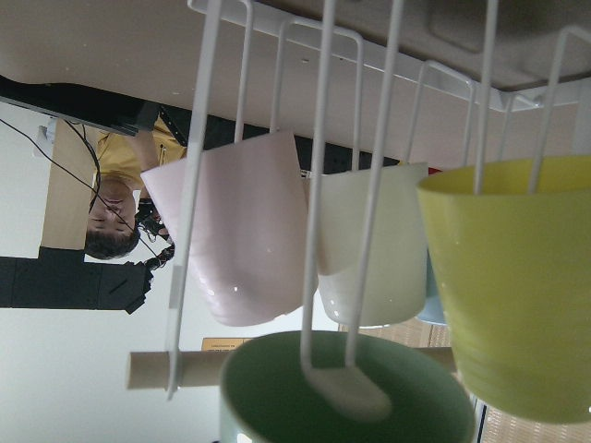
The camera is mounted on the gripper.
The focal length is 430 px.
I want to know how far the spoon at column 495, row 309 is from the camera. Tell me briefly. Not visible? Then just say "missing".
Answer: missing
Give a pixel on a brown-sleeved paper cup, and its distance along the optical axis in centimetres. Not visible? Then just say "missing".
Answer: missing
